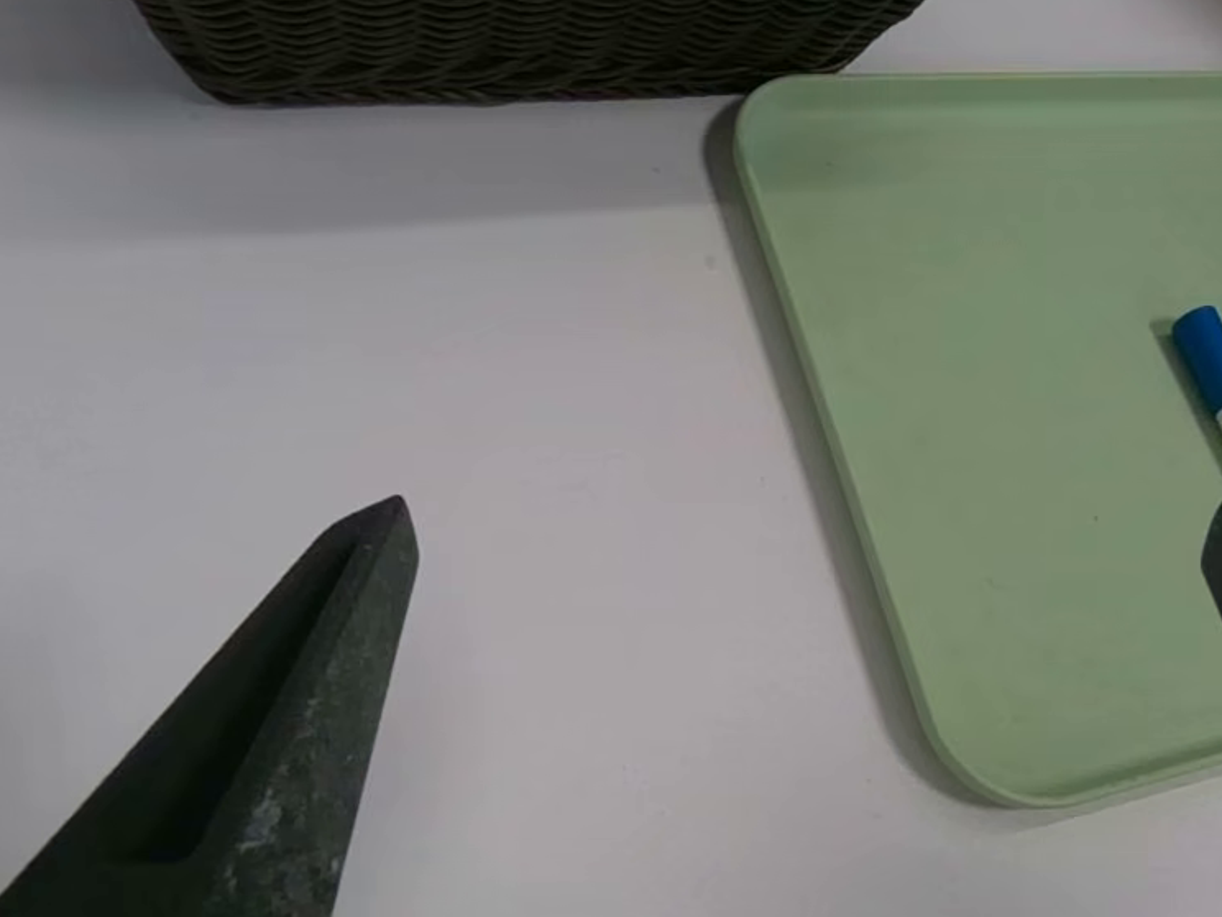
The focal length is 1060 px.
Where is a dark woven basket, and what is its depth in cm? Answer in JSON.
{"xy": [278, 38], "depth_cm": 30.4}
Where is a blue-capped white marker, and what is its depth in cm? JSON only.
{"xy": [1198, 331], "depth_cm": 37.6}
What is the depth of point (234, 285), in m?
0.316
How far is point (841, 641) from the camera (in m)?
0.315
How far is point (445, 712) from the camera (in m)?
0.281
